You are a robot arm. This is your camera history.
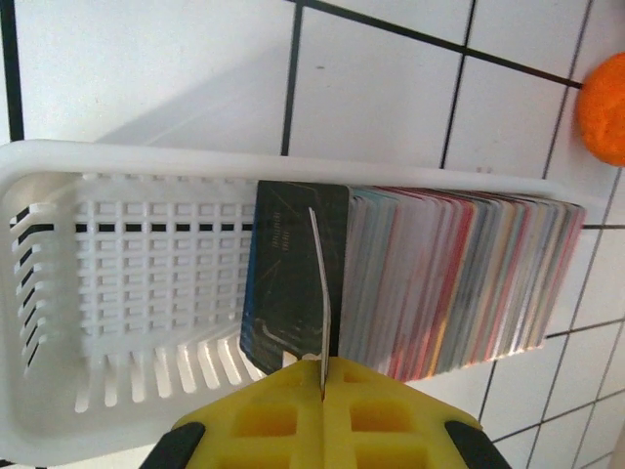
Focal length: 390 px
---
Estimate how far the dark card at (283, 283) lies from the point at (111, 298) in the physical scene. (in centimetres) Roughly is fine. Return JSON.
{"value_cm": 8}
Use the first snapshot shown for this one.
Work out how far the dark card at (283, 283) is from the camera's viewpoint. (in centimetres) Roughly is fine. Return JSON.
{"value_cm": 14}
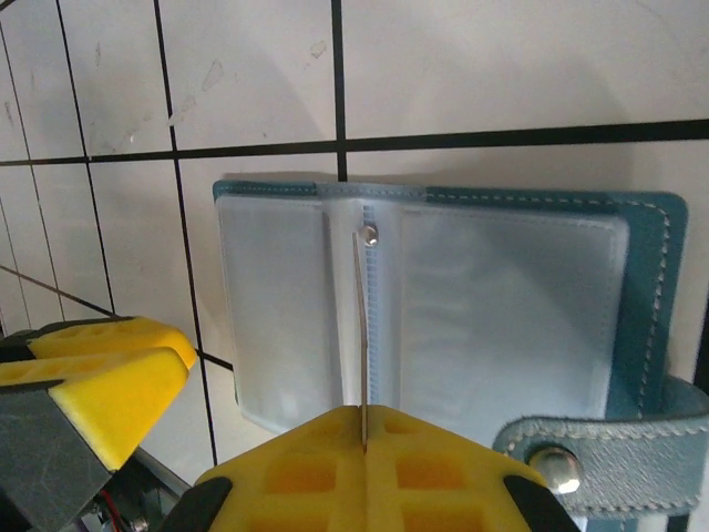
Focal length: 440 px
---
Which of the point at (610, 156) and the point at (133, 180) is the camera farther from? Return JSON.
{"value": "point at (133, 180)"}
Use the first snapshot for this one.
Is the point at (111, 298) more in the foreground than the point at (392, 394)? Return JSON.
{"value": false}
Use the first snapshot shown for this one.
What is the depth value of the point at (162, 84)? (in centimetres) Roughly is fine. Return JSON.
{"value_cm": 15}
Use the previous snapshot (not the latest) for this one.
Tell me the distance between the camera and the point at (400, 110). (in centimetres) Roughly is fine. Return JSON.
{"value_cm": 20}
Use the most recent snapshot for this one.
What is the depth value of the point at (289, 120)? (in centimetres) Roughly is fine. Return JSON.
{"value_cm": 15}
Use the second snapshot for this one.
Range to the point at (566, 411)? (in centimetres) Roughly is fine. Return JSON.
{"value_cm": 11}
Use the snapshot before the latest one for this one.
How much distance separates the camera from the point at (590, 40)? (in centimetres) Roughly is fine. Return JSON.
{"value_cm": 25}
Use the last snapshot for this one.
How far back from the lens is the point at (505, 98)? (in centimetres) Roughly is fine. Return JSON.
{"value_cm": 11}
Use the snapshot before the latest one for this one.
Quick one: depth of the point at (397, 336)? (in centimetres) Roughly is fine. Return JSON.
{"value_cm": 16}
